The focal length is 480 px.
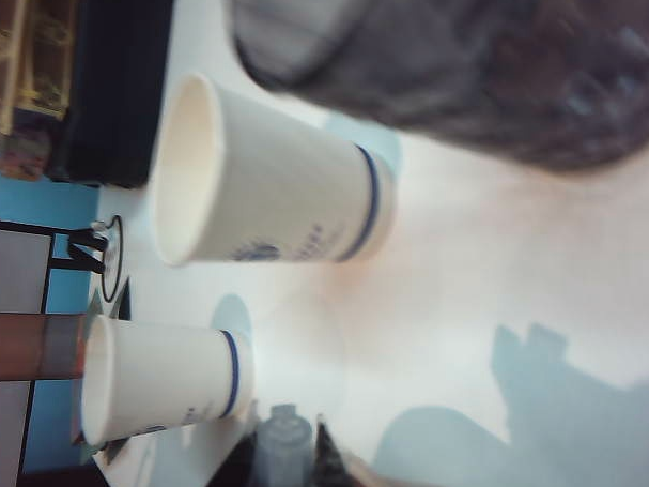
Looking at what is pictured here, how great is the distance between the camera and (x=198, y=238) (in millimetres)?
164

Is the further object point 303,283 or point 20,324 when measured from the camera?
point 20,324

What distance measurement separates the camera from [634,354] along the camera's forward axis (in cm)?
12.8

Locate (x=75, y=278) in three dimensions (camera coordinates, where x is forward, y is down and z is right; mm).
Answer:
(2595, 186, -1311)

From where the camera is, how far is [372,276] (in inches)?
8.66

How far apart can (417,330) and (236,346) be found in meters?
0.149

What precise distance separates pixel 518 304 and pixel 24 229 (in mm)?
2580

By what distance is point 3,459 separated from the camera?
6.867 feet

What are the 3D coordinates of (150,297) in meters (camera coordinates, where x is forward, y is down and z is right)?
(0.524, 0.057, -0.186)

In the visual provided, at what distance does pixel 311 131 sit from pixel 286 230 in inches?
1.68

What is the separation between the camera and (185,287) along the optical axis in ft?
1.420

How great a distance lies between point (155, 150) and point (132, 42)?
0.382 ft

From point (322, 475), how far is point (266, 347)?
0.723 ft

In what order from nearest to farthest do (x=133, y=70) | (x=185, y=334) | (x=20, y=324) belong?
(x=185, y=334)
(x=133, y=70)
(x=20, y=324)

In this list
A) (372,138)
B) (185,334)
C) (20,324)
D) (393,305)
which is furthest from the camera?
(20,324)

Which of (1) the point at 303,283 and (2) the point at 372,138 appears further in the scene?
(1) the point at 303,283

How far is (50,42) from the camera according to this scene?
54.8 cm

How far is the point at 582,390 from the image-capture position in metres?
0.138

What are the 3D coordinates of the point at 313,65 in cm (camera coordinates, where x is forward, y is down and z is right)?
(8.5, -3.1, -0.2)

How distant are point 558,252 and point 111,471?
0.599m

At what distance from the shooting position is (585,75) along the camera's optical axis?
100 mm

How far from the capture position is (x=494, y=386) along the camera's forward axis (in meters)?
0.162

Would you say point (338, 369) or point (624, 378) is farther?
point (338, 369)
